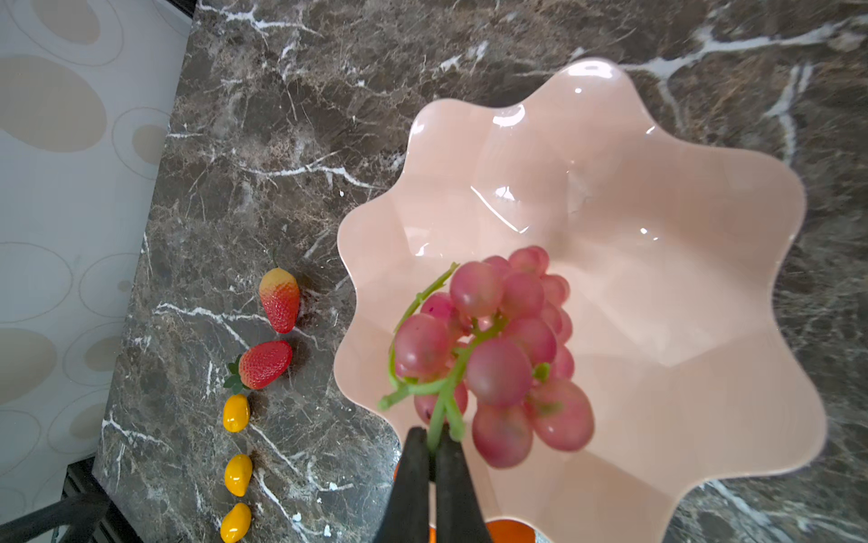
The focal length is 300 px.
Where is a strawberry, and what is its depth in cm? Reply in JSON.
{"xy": [278, 287], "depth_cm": 29.6}
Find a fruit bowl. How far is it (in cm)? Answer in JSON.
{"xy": [664, 221], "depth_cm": 16.7}
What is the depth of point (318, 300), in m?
0.312
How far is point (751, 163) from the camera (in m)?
0.132
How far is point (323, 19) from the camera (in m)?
0.338
